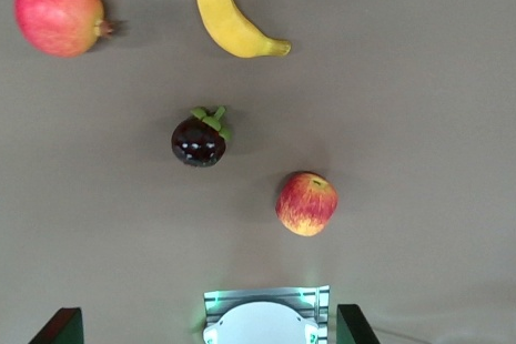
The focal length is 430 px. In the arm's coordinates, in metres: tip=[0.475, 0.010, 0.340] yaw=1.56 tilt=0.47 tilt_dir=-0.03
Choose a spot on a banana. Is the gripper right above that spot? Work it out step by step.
Banana: pixel (230, 29)
Where the gripper would land: (230, 48)
Error right in the image ≈ 0.001 m
Error up in the image ≈ 0.021 m
Image right, in the arm's axes = (cos(yaw), sin(yaw)) = (cos(1.56), sin(1.56)) = (0.011, 1.000)
Image up, in the arm's axes = (-sin(yaw), cos(yaw)) = (-1.000, 0.011)
Move = error right × image right + error up × image up = 0.001 × (0.011, 1.000) + 0.021 × (-1.000, 0.011) = (-0.021, 0.001) m
New position = tip + move = (0.475, 0.010) + (-0.021, 0.001) = (0.454, 0.011) m
Distance to move = √((-0.021)² + 0.001²) = 0.021 m
Lined up (within 0.02 m)? 0.021 ≥ 0.02, so no
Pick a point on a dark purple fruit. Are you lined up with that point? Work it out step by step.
Dark purple fruit: pixel (200, 137)
Where the gripper would land: (230, 48)
Error right in the image ≈ -0.035 m
Error up in the image ≈ -0.091 m
Image right, in the arm's axes = (cos(yaw), sin(yaw)) = (cos(1.56), sin(1.56)) = (0.011, 1.000)
Image up, in the arm's axes = (-sin(yaw), cos(yaw)) = (-1.000, 0.011)
Move = error right × image right + error up × image up = -0.035 × (0.011, 1.000) + (-0.091) × (-1.000, 0.011) = (0.091, -0.036) m
New position = tip + move = (0.475, 0.010) + (0.091, -0.036) = (0.566, -0.026) m
Distance to move = √(0.091² + (-0.036)²) = 0.098 m
Lined up (within 0.02 m)? 0.098 ≥ 0.02, so no
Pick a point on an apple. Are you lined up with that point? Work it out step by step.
Apple: pixel (306, 203)
Where the gripper would land: (230, 48)
Error right in the image ≈ 0.085 m
Error up in the image ≈ -0.178 m
Image right, in the arm's axes = (cos(yaw), sin(yaw)) = (cos(1.56), sin(1.56)) = (0.011, 1.000)
Image up, in the arm's axes = (-sin(yaw), cos(yaw)) = (-1.000, 0.011)
Move = error right × image right + error up × image up = 0.085 × (0.011, 1.000) + (-0.178) × (-1.000, 0.011) = (0.179, 0.083) m
New position = tip + move = (0.475, 0.010) + (0.179, 0.083) = (0.654, 0.093) m
Distance to move = √(0.179² + 0.083²) = 0.197 m
Lined up (within 0.02 m)? 0.197 ≥ 0.02, so no
